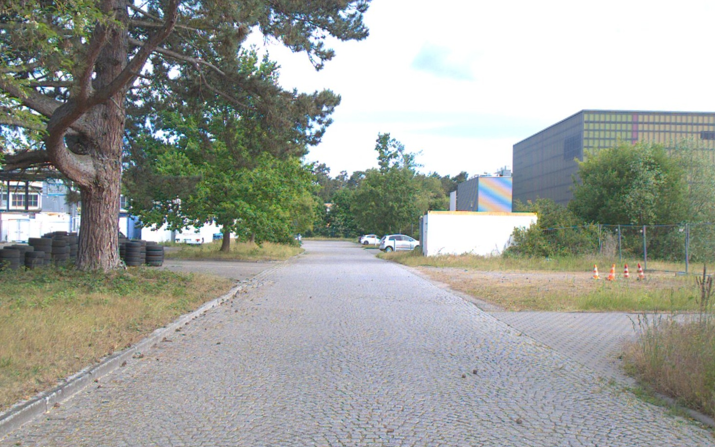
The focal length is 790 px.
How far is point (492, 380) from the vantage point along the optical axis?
8.80m

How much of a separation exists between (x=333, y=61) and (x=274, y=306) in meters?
6.26

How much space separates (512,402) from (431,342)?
3.94m

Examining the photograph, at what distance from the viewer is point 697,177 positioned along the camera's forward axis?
45.8m

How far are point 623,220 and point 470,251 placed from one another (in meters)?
8.50

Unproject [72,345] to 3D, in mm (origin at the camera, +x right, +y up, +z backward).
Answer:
(-3377, -1369, -9221)

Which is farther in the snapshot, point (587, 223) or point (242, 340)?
point (587, 223)

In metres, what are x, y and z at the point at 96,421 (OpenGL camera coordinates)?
(-2.23, -1.61, -6.65)

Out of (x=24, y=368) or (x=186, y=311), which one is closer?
(x=24, y=368)

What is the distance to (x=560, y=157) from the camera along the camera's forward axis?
64083 mm

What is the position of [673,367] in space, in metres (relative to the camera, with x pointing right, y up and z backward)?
(3.35, -1.45, -8.42)

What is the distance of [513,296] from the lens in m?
21.3

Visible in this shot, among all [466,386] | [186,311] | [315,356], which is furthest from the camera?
[186,311]

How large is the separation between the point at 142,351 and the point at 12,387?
11.0 feet

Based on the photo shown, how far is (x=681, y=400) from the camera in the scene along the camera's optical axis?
25.9ft

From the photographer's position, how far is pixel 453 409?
722 centimetres

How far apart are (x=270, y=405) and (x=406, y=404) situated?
4.14ft

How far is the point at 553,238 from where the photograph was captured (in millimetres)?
44175

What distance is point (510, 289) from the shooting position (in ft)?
78.6

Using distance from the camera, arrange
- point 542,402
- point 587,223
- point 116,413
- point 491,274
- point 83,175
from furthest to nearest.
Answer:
point 587,223 → point 491,274 → point 83,175 → point 542,402 → point 116,413

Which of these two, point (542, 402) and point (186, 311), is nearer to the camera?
point (542, 402)

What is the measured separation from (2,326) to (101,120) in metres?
9.94

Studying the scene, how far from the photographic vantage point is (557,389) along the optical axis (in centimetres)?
831
